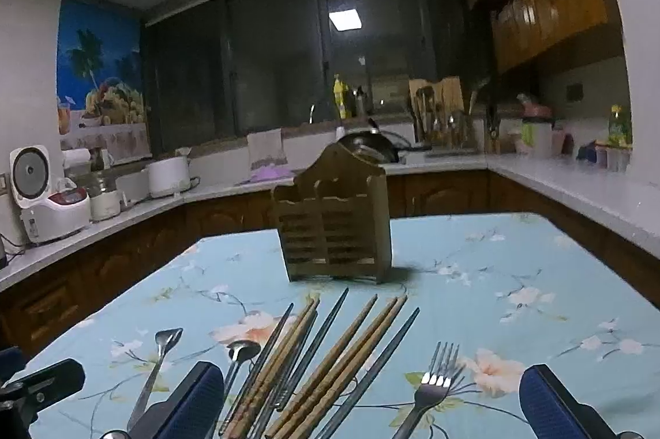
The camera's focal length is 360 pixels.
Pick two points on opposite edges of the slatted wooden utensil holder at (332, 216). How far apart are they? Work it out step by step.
Real size: about 17.9 cm
Opposite edges: (326, 147), (335, 277)
Size in pixels = sqrt((335 - 326)^2 + (277 - 147)^2) = 130 px
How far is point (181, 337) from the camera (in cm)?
35.6
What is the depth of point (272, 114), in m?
1.942
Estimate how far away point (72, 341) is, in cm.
34.8
